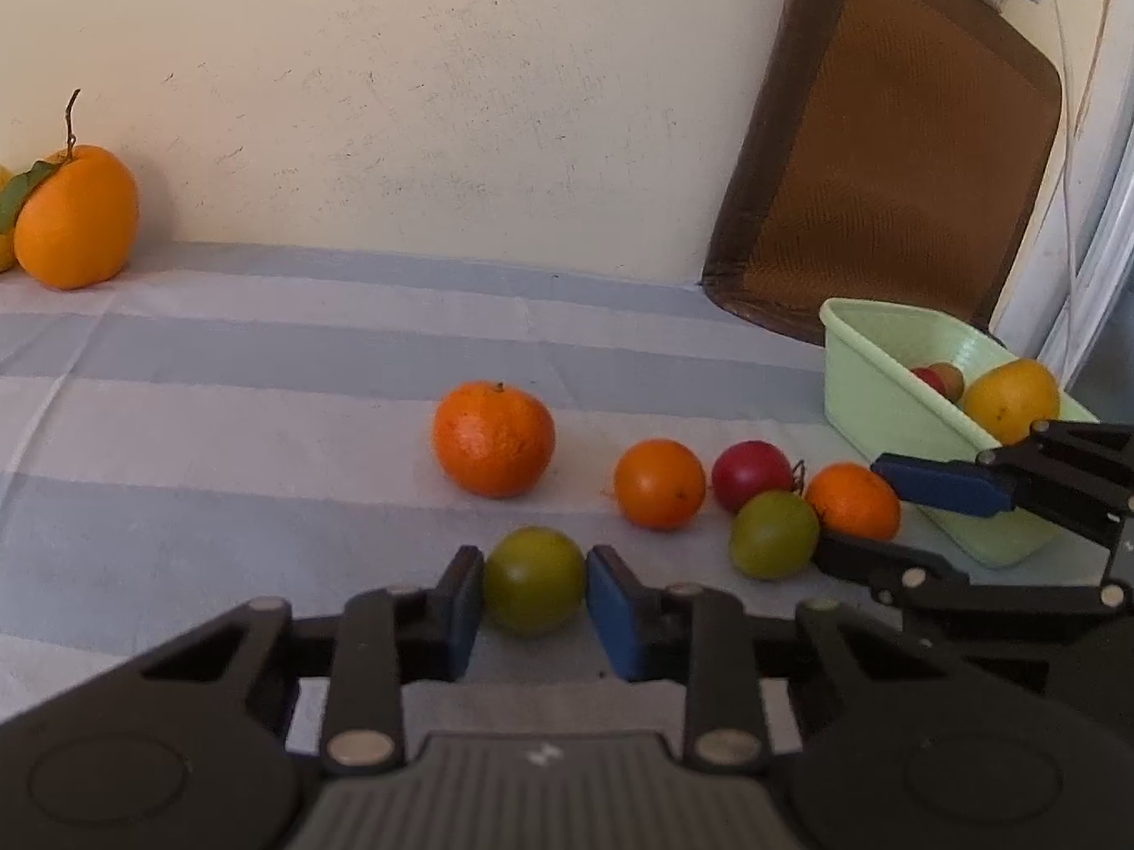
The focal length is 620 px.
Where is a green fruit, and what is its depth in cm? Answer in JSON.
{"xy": [533, 579], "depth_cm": 14.3}
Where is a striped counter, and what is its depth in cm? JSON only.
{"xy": [153, 428], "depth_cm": 19.1}
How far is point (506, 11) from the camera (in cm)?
31.5
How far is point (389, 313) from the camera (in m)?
0.30
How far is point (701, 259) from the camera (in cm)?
45.1
